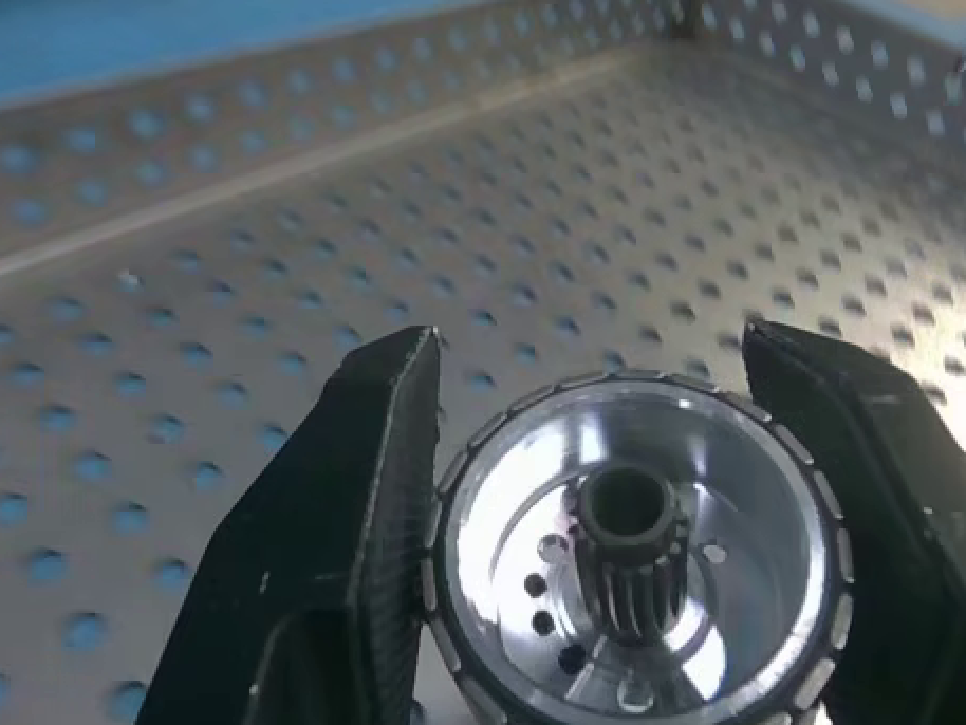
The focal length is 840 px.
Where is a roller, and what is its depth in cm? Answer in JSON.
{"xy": [628, 582], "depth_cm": 7.5}
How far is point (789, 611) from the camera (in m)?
0.070
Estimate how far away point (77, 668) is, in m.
0.131
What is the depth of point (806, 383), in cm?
8.5
